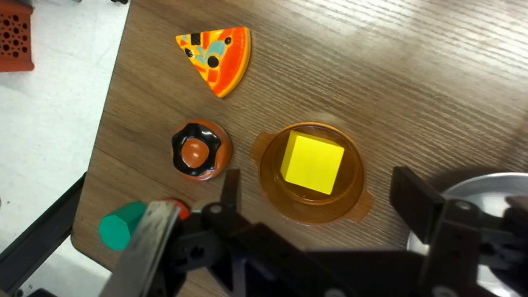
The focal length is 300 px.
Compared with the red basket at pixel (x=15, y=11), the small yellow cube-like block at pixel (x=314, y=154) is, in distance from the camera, closer.
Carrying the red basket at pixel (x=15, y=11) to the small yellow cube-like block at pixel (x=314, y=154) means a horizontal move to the right in the frame.
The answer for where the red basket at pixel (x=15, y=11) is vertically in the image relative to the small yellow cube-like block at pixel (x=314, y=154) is up.
